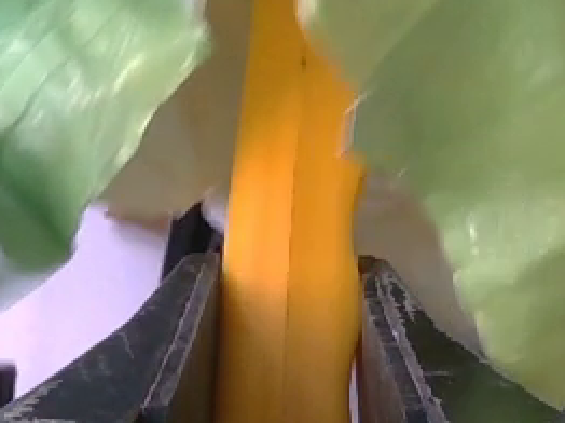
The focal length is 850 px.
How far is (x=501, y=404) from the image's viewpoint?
0.083 meters

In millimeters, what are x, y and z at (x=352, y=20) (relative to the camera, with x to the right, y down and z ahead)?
(9, -25, 112)

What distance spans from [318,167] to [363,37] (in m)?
0.028

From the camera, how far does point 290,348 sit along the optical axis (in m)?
0.118

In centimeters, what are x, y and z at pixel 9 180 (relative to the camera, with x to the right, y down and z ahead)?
(-4.1, -0.5, 12.9)

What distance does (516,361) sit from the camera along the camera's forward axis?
0.380ft

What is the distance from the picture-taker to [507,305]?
11.4 cm

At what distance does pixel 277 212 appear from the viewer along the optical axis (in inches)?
5.16

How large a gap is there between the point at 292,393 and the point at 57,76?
0.063 metres

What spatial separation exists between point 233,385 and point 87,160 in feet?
0.132

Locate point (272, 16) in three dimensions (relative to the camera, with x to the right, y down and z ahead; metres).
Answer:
(-0.002, -0.035, 0.152)

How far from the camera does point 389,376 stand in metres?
0.092

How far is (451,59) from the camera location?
0.375ft

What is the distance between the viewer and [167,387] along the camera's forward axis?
8.8cm

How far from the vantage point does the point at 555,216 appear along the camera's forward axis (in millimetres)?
113

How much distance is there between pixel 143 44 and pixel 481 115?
0.053 m
